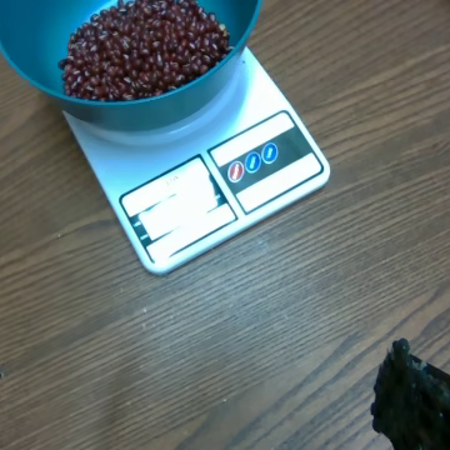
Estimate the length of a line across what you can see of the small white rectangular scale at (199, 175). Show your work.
True size ≈ 15.1 cm
Opposite edges: (107, 198), (287, 102)
Apparent size = √((287 − 107)² + (198 − 102)²) = 204 px
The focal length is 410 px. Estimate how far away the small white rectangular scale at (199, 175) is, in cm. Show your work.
Depth = focal length × true size / apparent size = 410 × 15.1 / 204 = 30.3 cm
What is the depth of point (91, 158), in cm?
30.0
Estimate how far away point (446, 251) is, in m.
0.28
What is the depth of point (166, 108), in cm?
23.7
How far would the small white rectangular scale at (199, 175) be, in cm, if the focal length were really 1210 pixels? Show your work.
Depth = focal length × true size / apparent size = 1210 × 15.1 / 204 = 89.6 cm
